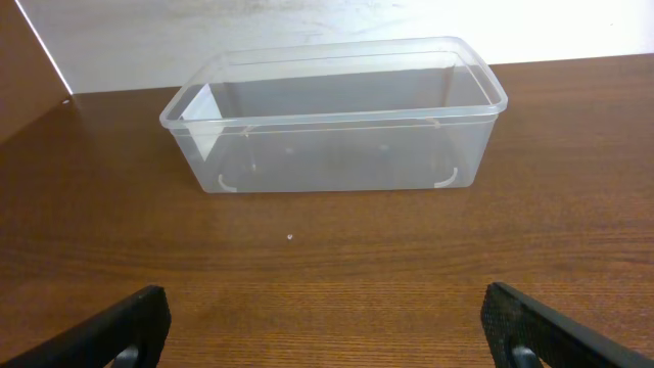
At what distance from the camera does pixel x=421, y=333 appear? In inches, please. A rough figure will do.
Depth: 9 in.
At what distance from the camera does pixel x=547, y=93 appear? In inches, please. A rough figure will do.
Depth: 19 in.
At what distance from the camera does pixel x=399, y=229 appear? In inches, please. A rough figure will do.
Depth: 12 in.
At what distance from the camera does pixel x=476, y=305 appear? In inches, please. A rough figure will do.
Depth: 10 in.
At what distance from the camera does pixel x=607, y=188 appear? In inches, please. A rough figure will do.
Depth: 13 in.
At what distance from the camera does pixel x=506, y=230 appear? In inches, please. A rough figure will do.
Depth: 12 in.
